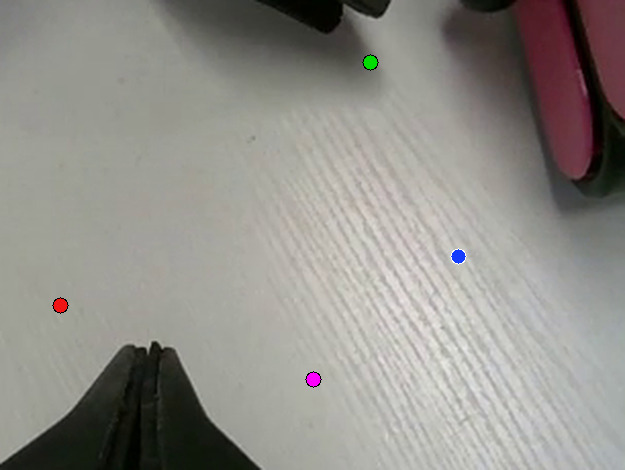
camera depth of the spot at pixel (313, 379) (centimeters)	34.2
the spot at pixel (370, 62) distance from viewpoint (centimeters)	37.4
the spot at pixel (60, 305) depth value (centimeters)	35.3
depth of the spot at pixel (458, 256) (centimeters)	35.2
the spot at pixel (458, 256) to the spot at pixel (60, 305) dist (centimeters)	17.7
